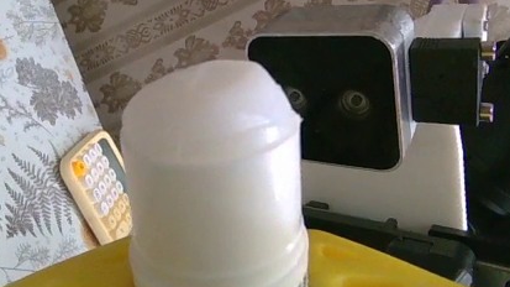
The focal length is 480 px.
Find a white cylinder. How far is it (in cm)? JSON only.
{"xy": [210, 134], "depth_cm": 5.3}
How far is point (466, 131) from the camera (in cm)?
18.9
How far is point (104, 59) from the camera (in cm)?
77.3
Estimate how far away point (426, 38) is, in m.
0.128
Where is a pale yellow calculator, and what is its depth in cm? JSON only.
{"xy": [93, 166], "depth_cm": 58.2}
